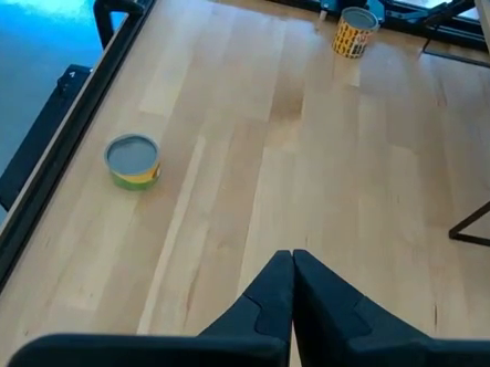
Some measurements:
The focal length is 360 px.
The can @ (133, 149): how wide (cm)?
6.2 cm.
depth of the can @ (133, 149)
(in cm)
44.7 cm.
